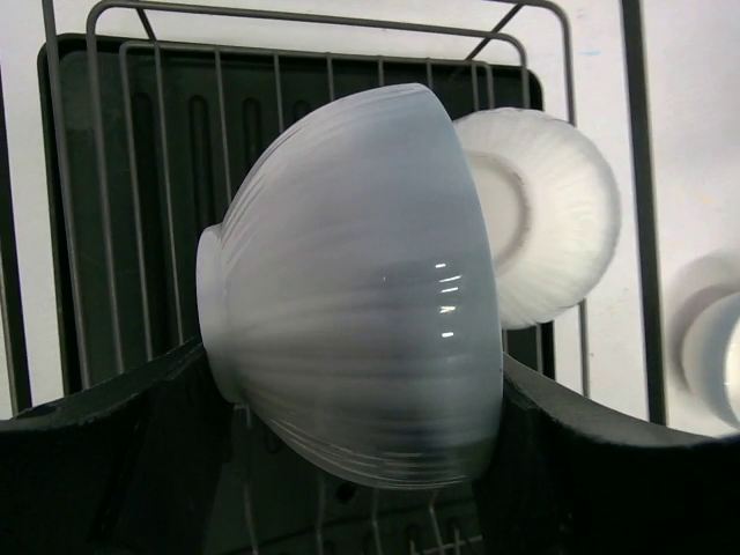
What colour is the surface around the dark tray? White
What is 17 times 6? 17 times 6 is 102.
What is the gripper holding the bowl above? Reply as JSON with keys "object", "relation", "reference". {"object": "bowl", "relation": "above", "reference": "dish rack"}
How far does the camera sit from the held bowl at <359, 289>, in centimetres? Digits only. 9.1
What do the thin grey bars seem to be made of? Metal wire
